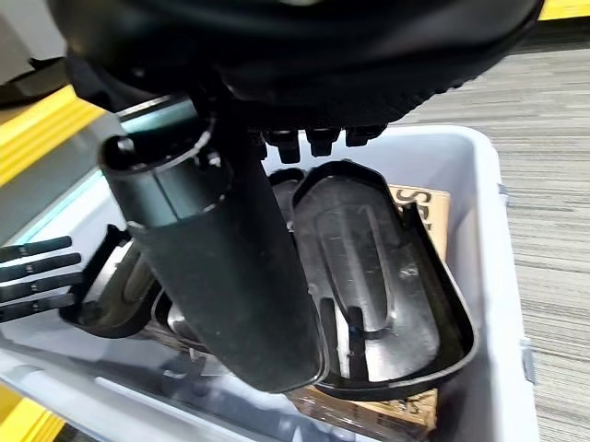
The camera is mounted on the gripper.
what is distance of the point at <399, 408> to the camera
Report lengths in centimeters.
21.7 cm.
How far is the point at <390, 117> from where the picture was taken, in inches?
2.5 in.
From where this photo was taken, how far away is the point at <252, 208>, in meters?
0.066 m.
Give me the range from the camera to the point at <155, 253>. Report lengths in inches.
2.5 in.
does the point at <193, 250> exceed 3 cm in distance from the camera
Yes.
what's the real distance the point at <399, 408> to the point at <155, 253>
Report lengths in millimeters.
233 mm.
